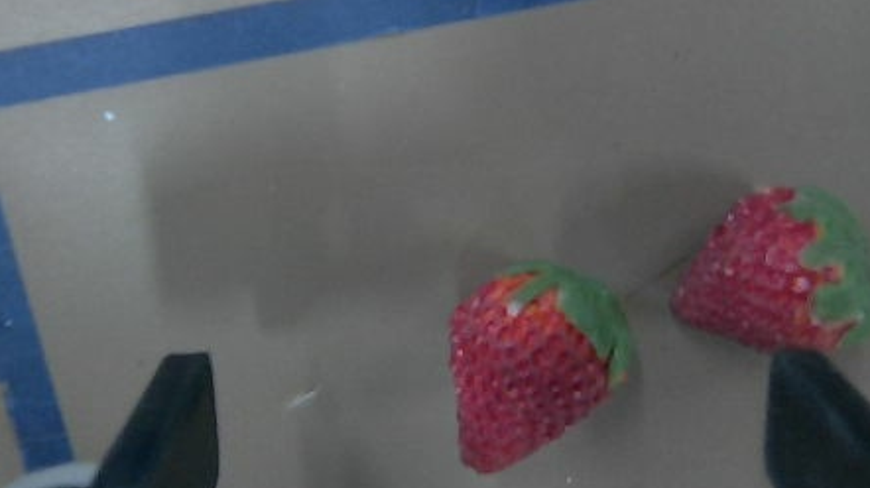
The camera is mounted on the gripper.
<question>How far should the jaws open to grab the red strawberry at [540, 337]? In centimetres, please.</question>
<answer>I'd estimate 3.6 cm.</answer>
